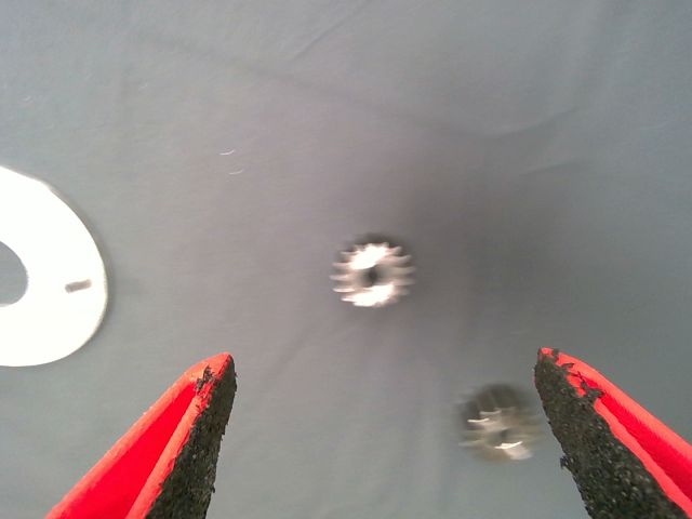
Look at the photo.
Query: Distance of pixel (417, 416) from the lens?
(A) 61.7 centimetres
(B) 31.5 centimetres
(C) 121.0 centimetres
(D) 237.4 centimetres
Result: B
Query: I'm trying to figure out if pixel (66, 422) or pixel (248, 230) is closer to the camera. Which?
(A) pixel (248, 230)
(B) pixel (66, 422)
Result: A
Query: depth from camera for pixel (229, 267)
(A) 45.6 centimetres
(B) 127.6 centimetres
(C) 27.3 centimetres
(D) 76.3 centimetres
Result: C
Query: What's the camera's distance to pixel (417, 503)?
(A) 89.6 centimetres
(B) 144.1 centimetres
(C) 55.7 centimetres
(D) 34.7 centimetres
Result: D
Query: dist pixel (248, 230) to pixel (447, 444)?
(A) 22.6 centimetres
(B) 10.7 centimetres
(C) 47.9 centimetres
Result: A
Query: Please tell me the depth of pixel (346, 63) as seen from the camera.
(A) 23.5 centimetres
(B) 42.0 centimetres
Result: A
